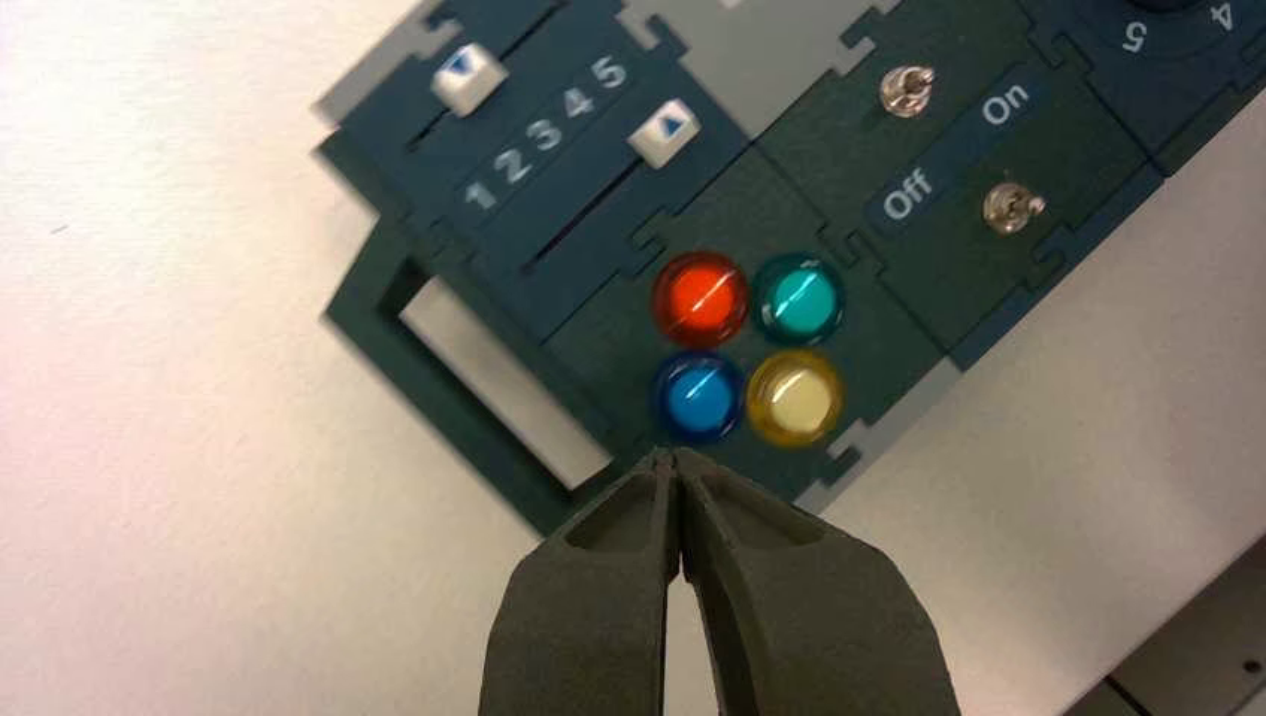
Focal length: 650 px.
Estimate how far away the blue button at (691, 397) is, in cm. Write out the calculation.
Actual size ≈ 2.8 cm
Edges: (656, 397), (741, 397)
Apparent size = 741 − 656 = 85 px
Depth = focal length × actual size / apparent size = 650 × 2.8 / 85 = 21.4 cm
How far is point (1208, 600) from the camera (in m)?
0.40
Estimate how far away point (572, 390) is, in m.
0.22
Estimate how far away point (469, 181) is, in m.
0.21
